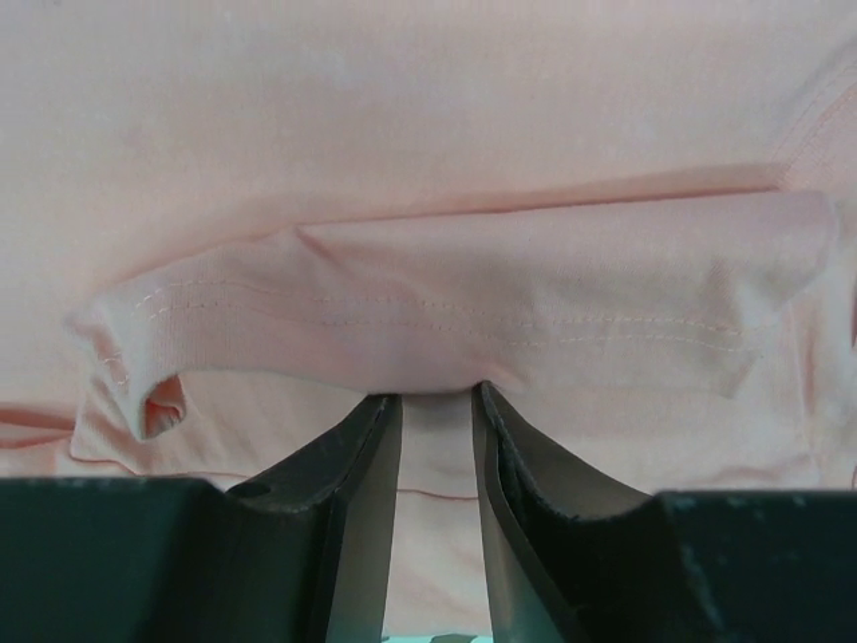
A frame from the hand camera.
Operator: Is the gripper more to the left than the cloth located at x=552, y=200 is? Return a boolean.
Robot: True
Operator: would 1.5 centimetres of forward travel leave the gripper short of the cloth located at x=552, y=200
Return a boolean.
Robot: True
